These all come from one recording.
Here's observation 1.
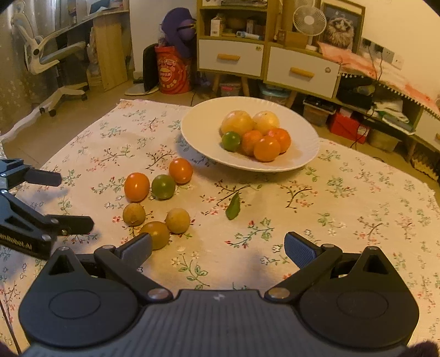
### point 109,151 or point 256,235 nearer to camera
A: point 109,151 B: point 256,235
B

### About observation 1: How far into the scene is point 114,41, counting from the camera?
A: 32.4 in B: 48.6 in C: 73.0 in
B

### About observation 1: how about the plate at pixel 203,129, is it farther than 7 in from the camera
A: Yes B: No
A

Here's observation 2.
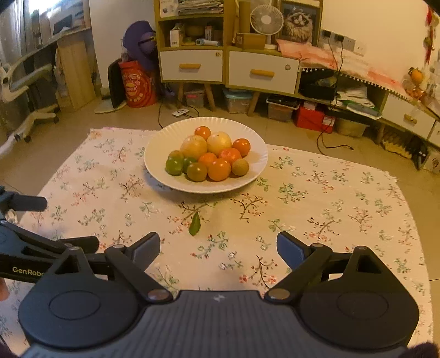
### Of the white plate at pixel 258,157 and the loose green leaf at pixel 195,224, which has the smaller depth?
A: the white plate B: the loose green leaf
B

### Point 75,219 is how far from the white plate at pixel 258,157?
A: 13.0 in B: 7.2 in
A

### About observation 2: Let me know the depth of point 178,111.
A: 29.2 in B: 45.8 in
B

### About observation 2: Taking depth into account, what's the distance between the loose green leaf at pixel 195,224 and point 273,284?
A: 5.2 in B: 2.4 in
A

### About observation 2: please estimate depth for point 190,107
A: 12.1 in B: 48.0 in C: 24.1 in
B

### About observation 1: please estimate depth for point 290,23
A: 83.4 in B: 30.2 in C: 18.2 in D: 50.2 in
B

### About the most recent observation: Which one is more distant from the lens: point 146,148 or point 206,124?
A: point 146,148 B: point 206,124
B

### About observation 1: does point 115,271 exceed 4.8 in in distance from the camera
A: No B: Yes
A

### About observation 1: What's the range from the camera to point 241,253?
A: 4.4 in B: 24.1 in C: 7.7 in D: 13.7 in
C

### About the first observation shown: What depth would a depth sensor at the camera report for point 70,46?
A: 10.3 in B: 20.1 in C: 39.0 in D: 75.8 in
C

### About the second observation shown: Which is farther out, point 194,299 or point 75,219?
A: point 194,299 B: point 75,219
B

